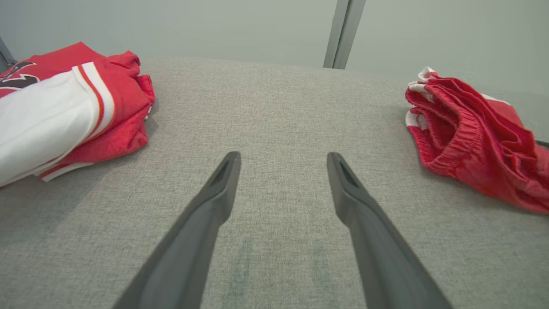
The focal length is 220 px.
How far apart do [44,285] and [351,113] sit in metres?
0.302

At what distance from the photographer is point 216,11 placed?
0.561 m

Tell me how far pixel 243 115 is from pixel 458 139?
0.660ft

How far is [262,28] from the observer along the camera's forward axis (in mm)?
594

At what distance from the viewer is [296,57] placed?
0.654 metres

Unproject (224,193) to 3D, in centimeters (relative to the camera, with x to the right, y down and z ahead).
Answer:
(-1.9, 1.5, 8.2)

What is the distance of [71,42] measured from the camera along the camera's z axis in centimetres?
59.3

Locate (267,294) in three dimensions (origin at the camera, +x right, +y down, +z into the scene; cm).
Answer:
(-0.4, 8.5, 13.2)

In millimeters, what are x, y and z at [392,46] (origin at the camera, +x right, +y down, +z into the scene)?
(361, -333, 635)

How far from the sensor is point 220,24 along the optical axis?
1.909ft

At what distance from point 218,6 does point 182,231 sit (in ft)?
2.142

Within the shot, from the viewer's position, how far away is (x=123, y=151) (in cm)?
17.7

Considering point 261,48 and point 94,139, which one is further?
point 261,48

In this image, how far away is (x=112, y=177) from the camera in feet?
0.578

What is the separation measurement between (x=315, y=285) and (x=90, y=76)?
24.4 centimetres

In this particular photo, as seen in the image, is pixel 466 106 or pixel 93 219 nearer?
pixel 93 219

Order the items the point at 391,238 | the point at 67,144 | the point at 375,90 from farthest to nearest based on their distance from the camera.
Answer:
the point at 375,90 → the point at 67,144 → the point at 391,238

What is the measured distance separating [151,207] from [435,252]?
21.3 centimetres

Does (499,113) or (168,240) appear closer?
(168,240)

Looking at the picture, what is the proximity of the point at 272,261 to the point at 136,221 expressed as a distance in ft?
0.328

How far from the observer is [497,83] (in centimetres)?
72.0

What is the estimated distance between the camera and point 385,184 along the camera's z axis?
0.190 metres

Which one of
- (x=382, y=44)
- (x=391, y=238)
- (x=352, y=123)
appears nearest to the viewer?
(x=391, y=238)
